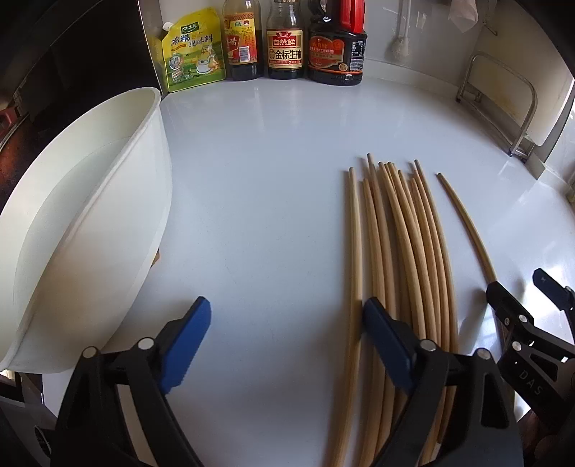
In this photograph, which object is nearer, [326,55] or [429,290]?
[429,290]

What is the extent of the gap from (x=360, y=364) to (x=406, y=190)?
13.7cm

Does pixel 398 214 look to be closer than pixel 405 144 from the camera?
Yes

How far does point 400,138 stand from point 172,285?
265 mm

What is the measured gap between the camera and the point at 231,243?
143 mm

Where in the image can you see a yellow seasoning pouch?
[192,54]

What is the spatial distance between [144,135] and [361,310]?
0.152 metres

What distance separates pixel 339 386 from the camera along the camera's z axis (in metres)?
0.096

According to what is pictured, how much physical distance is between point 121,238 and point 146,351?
55 millimetres

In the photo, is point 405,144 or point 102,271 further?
point 405,144

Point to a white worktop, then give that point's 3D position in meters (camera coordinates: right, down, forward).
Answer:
(270,187), at (-0.013, -0.042, 0.168)

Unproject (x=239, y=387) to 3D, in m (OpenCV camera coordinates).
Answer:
(-0.025, 0.078, 0.097)

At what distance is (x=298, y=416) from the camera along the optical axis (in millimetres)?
88

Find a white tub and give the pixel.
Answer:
(83,223)

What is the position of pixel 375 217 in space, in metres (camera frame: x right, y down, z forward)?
(0.063, -0.017, 0.147)

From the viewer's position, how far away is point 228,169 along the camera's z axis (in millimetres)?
182

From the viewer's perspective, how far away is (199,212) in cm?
15.7

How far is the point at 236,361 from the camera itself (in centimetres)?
10.4

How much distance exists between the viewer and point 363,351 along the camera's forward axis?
10.5cm

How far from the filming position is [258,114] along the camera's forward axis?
235 mm
